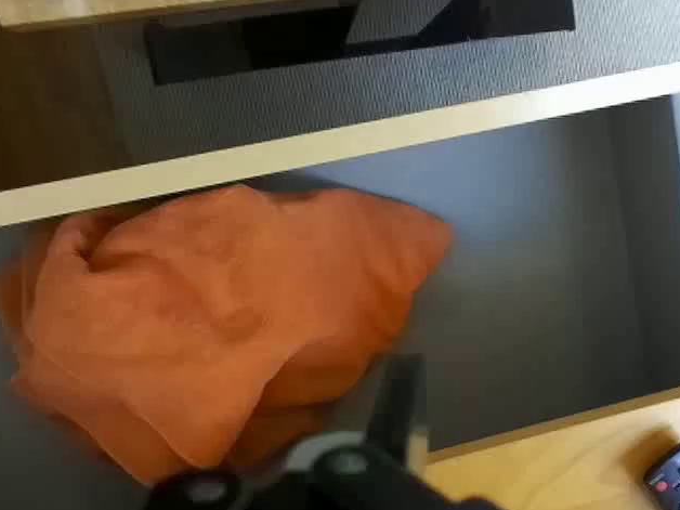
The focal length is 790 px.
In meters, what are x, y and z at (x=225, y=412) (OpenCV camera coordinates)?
(-0.090, 0.127, 0.659)

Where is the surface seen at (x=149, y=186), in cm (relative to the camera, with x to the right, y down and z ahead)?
(-13.8, -5.0, 63.4)

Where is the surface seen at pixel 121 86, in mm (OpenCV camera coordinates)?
(-293, -231, 1189)

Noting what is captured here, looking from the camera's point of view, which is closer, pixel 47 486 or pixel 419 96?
pixel 47 486

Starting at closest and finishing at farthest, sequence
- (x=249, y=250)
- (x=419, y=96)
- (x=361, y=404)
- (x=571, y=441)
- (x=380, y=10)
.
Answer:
(x=571, y=441) → (x=249, y=250) → (x=361, y=404) → (x=380, y=10) → (x=419, y=96)

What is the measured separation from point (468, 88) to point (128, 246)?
2.248 feet

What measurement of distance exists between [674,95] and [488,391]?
357 millimetres

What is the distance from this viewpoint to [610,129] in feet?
2.605

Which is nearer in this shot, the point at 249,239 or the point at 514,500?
the point at 514,500

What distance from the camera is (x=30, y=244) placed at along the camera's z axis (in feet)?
2.447

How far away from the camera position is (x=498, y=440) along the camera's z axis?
23.16 inches

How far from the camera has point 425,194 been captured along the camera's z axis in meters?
0.801

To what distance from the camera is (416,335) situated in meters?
0.819

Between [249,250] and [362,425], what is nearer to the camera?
[249,250]

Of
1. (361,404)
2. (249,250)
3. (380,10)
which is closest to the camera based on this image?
(249,250)

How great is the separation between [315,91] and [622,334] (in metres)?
0.593

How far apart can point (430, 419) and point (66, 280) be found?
14.82 inches

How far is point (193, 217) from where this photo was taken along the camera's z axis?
68.6cm

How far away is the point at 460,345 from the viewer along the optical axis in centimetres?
82.2

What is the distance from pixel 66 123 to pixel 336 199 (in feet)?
1.890

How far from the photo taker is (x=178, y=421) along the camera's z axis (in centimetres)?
66.2

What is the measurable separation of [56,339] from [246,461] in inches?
7.83

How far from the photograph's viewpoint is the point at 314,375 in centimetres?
71.7
